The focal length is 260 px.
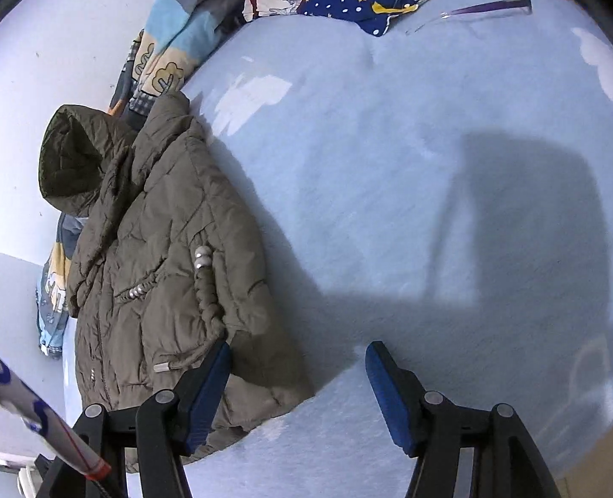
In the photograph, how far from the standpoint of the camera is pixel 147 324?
16.7 cm

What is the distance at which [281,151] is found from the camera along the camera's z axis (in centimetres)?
19.0

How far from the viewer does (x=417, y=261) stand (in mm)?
112

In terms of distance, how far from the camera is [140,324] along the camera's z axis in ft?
0.60

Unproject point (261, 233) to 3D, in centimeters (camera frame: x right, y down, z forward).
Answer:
(-3.0, -1.1, 17.3)

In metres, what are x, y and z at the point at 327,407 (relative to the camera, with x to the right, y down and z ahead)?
(0.011, 0.078, 0.113)

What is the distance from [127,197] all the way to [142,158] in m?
0.06

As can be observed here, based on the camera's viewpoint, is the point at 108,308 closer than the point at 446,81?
No

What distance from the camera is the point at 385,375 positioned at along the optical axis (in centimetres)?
8.5

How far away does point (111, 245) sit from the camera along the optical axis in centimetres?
31.9

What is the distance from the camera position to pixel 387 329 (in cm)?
11.0

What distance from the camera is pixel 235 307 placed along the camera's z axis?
5.22 inches

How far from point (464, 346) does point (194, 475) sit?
22.7 centimetres

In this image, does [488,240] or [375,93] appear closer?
[488,240]

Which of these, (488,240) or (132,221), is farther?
(132,221)

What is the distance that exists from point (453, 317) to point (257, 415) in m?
0.10

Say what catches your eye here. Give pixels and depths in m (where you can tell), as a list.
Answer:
- patterned quilt (166, 55)
- jacket (166, 272): 0.173 m
- dark blue starry cloth (357, 4)
- clear hanger (485, 8)

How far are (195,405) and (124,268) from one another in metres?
0.25
